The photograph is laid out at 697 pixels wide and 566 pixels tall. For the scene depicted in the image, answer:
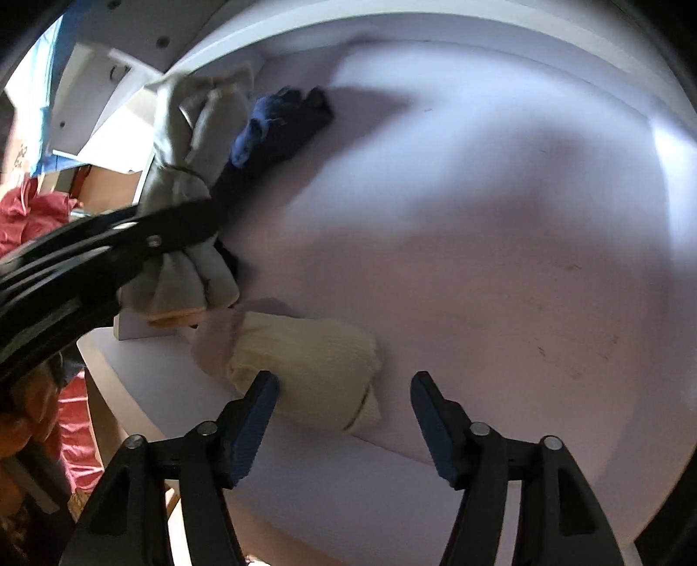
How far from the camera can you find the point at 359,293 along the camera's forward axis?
188 millimetres

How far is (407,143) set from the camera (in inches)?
6.67

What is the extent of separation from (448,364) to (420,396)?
71 millimetres

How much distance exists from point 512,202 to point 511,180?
0.016 meters

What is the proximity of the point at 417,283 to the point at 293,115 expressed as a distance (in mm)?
171

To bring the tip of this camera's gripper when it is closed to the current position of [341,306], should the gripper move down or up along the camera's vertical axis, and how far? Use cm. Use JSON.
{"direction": "up", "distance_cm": 3.3}

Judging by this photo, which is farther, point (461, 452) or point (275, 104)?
point (275, 104)

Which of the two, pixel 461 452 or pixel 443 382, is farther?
pixel 443 382

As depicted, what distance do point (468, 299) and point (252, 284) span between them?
0.175 m

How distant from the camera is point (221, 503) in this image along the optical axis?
4.6cm

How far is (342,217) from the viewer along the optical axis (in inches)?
7.55

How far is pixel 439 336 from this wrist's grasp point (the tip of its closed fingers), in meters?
0.074

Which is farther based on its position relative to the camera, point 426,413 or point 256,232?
point 256,232

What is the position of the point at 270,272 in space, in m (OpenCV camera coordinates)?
(-0.059, -0.025, 0.219)

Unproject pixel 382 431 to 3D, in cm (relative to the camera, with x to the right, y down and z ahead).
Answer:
(3.1, 9.6, 18.1)

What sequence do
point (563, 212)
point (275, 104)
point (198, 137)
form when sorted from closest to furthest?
point (198, 137)
point (563, 212)
point (275, 104)

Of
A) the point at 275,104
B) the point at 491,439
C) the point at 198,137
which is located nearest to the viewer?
the point at 491,439

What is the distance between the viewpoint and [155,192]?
0.312 feet

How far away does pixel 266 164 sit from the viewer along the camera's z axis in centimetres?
21.3

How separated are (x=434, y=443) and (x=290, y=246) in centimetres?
17.6

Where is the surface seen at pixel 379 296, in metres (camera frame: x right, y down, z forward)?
(0.027, -0.004, 0.182)

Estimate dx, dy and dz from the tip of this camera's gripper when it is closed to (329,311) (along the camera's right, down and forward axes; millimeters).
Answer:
(-9, -29, 68)

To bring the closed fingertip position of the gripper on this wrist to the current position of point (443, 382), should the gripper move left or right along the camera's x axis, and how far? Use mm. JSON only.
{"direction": "right", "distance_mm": 68}

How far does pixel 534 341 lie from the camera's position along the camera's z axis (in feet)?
0.452

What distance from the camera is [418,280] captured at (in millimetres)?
171

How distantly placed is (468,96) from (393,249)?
0.146m

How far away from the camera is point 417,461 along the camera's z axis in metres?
0.170
